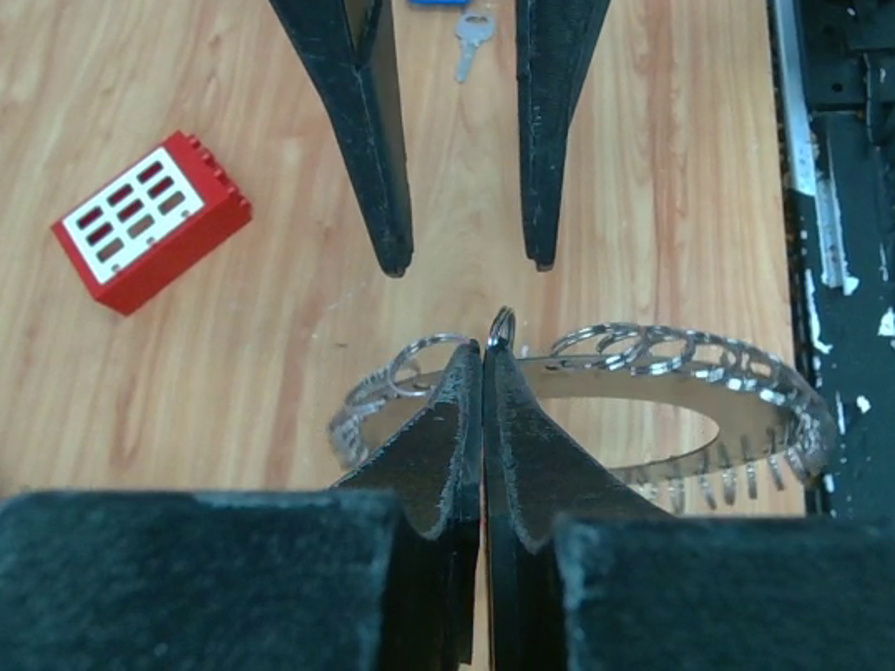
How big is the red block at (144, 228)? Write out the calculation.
True size ≈ 9.8 cm
Opposite edges: (82, 277), (219, 170)
Size in pixels = √((219 − 82)² + (277 − 170)²) = 174 px
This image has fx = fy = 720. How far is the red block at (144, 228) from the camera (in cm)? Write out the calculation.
Depth = focal length × true size / size in pixels = 720 × 9.8 / 174 = 40.6 cm
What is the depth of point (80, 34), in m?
0.52
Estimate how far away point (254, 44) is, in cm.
49.3
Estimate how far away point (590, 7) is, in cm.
12.2
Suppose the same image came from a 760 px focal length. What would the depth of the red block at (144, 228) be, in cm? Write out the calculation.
Depth = focal length × true size / size in pixels = 760 × 9.8 / 174 = 42.8 cm
